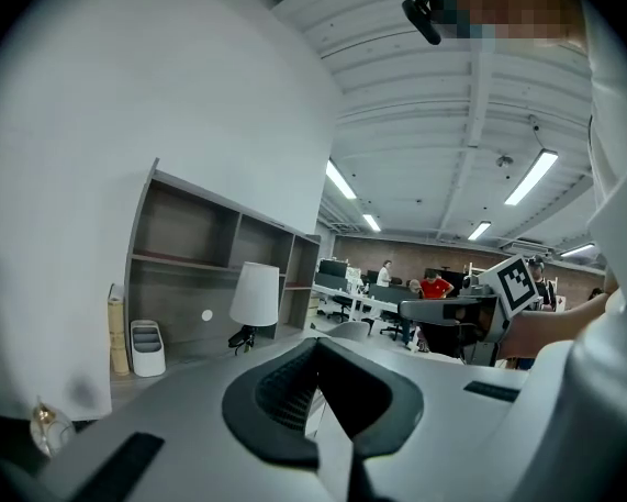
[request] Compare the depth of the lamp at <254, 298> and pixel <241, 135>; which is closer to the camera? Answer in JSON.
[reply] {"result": "lamp at <254, 298>"}
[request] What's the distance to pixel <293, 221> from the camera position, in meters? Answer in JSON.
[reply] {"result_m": 1.035}
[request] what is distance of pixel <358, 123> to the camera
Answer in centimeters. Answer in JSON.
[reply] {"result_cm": 180.3}
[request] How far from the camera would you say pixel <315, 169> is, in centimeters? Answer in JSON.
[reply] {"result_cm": 116.5}
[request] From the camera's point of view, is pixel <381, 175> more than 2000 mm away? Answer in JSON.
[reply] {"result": true}
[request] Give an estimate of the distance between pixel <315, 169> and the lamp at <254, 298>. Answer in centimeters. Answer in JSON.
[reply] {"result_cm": 103.6}
